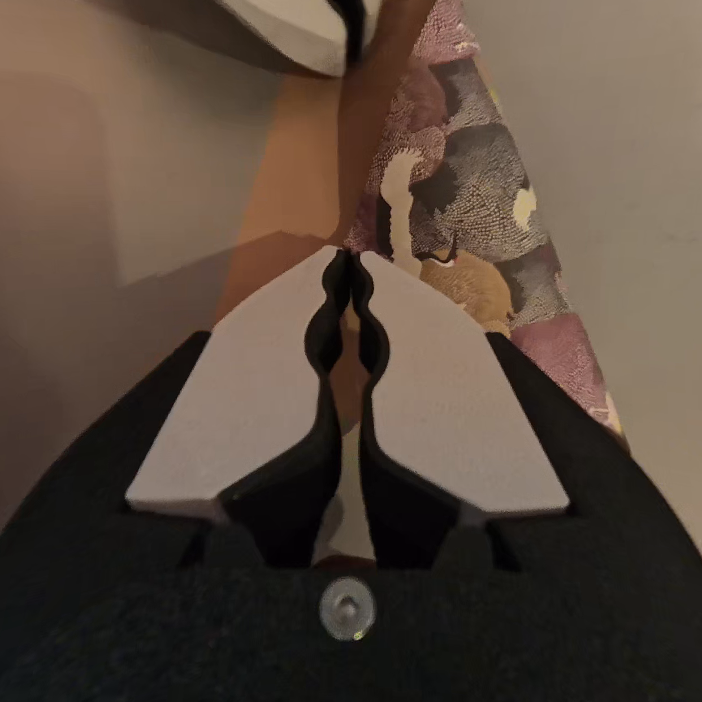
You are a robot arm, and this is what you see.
The paper at column 462, row 173 is at a depth of 123 mm.
The estimated depth of the spot at column 585, row 180 from the camera is 167 mm.
In this image, the depth of the spot at column 226, row 525 is roughly 64 mm.
Between the spot at column 13, row 402 and the spot at column 8, row 641, the one lying at greater depth is the spot at column 13, row 402.
The distance separating the paper at column 462, row 173 and the spot at column 585, row 180 is roughly 75 mm.
Between the spot at column 545, row 459 and the spot at column 441, row 155, the one that comes first in depth is the spot at column 545, row 459.
A string stretched from the spot at column 13, row 402 to the spot at column 226, row 525 would measure 114 mm.
The distance from the camera to the spot at column 237, row 289 is 148 mm.
